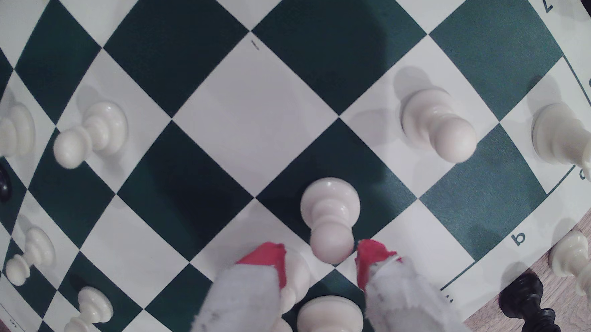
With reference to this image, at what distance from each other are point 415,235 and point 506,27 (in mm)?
74

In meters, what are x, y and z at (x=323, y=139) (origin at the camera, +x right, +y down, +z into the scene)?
(0.008, -0.008, 0.121)

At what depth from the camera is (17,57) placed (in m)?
0.117

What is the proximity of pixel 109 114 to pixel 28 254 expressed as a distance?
77 millimetres

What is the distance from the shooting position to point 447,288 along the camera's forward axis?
134mm

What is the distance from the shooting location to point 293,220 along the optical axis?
12.9 centimetres

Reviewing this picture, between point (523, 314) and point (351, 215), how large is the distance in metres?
0.079

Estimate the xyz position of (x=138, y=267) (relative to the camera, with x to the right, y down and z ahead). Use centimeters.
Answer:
(-6.0, 3.8, 14.0)

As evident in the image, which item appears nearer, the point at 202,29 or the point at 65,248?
the point at 202,29

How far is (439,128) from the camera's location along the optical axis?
93mm

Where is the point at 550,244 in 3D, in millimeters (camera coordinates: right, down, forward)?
(96, 30, 127)

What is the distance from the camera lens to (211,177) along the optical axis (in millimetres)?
127

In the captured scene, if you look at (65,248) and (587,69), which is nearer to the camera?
(587,69)

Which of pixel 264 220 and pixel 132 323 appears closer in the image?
pixel 264 220

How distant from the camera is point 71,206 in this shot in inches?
5.30

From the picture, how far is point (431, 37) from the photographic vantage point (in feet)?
0.358

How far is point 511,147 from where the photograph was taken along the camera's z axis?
0.384 ft

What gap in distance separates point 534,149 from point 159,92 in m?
0.122

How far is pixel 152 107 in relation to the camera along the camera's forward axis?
121 mm

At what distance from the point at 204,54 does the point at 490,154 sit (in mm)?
93
